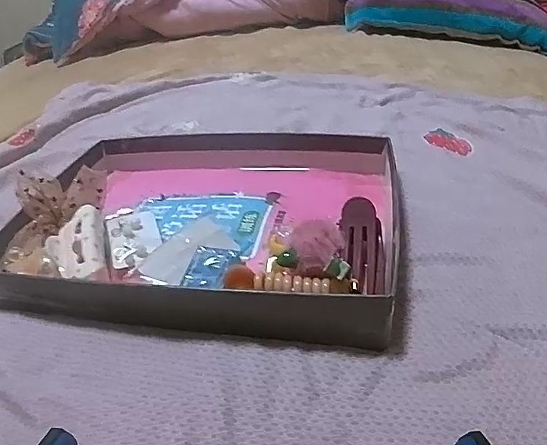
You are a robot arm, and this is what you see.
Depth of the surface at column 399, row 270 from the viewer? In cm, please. About 31.0 centimeters.
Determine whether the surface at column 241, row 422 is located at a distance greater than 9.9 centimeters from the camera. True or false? True.
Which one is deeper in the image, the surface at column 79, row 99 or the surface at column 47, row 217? The surface at column 79, row 99.
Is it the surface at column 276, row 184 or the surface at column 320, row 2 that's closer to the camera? The surface at column 276, row 184.
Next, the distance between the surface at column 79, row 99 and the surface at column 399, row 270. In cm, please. About 63.5 centimeters.
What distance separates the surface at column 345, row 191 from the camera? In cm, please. About 41.2 centimeters.
